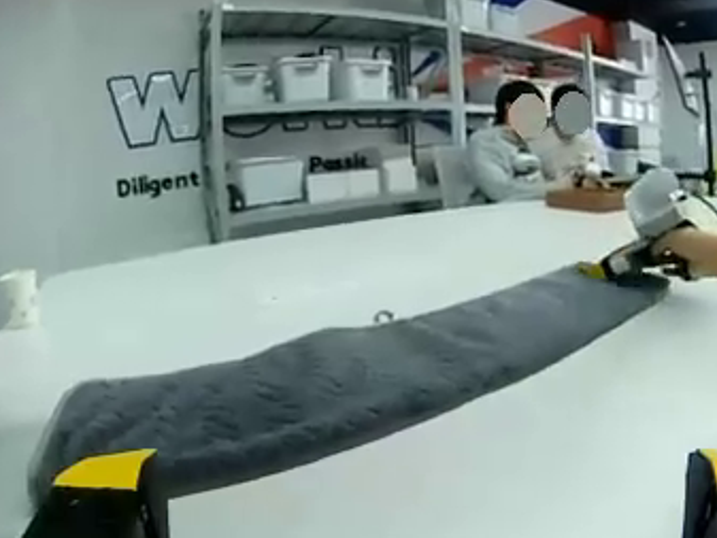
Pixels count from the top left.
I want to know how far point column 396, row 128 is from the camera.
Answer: Close to 10.5 ft.
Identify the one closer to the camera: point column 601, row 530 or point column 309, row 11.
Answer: Going with point column 601, row 530.
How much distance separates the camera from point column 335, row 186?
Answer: Roughly 8.6 ft.
